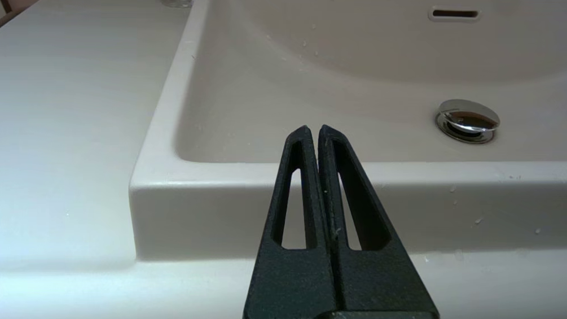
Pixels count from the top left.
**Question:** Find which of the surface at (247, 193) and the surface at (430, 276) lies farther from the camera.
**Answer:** the surface at (430, 276)

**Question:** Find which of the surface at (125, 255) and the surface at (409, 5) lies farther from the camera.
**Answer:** the surface at (409, 5)

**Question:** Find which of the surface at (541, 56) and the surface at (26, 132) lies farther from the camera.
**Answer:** the surface at (541, 56)

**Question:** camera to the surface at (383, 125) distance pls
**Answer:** 43.2cm

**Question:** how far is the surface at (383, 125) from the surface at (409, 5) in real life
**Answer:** 16.3cm

